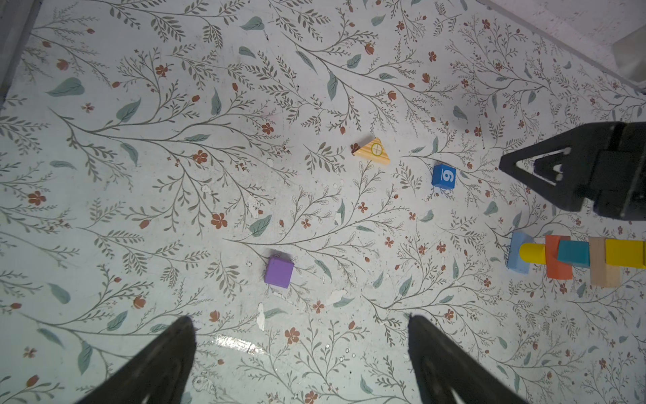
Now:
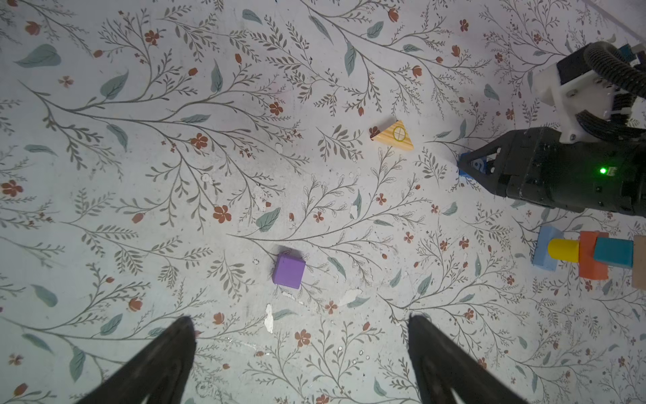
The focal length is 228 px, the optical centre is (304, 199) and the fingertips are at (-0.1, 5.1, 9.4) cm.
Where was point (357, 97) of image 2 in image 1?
[339, 118]
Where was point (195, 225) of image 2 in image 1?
[195, 230]
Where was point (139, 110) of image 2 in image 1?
[148, 131]
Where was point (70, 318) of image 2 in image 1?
[80, 315]
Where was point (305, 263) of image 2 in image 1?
[294, 265]
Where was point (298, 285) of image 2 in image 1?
[287, 286]
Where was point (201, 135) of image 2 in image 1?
[201, 152]
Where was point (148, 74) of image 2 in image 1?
[157, 101]
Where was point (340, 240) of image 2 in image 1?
[326, 244]
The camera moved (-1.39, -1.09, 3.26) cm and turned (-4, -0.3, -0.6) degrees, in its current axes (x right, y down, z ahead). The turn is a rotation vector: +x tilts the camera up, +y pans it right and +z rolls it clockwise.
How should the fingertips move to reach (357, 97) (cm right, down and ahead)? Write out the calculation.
Same point in image 1: (339, 118)
Lens distortion: small
Without the rotation = (339, 118) rotated by (4, 0.3, 0.6) degrees = (342, 100)
Shift in x = 342 − 357 = -15 px
Pixels from centre = 342 − 304 = 38 px
Depth = (focal length × move right − pixels from centre × move ahead) ÷ shift = (228 × (-1.39) − 38 × 3.26) ÷ (-15) = (-316.92 − 123.88) ÷ (-15) = -440.8 ÷ (-15) = 29.4 cm
Right of the camera ≈ 6.9 cm
Down from the camera ≈ -12.5 cm
Offset = (right, down, depth) − fingertips = (6.9, -12.5, 29.4) − (-0.1, 5.1, 9.4) = (7.0, -17.6, 20.0) cm
Is that point where the fingertips would close? no
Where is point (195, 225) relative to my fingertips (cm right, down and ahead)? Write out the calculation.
Same point in image 1: (195, 230)
Lens distortion: small
Without the rotation = (195, 230) rotated by (4, 0.3, 0.6) degrees = (197, 213)
Shift in y = 213 − 225 = -12 px
Pixels from centre = 213 − 199 = 14 px
Depth = (focal length × move down − pixels from centre × move ahead) ÷ shift = (228 × (-1.09) − 14 × 3.26) ÷ (-12) = (-248.52 − 45.64) ÷ (-12) = -294.16 ÷ (-12) = 24.5 cm
Right of the camera ≈ -11.8 cm
Down from the camera ≈ 2.5 cm
Offset = (right, down, depth) − fingertips = (-11.8, 2.5, 24.5) − (-0.1, 5.1, 9.4) = (-11.7, -2.6, 15.1) cm
Is that point where the fingertips would close? no
